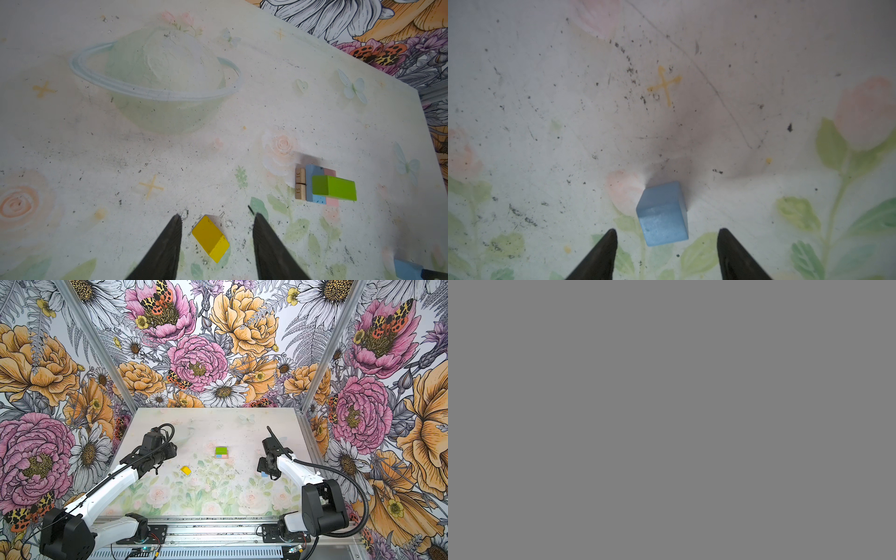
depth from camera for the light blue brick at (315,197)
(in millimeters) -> 265 mm
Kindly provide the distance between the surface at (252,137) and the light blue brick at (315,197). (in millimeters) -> 141 mm
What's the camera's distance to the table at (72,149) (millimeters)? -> 202 mm
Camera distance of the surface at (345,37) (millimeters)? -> 446 mm
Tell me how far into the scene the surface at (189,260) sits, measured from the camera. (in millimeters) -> 213 mm
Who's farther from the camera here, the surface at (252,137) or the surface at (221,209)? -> the surface at (252,137)
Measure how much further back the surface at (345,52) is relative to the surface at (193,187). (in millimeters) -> 253 mm
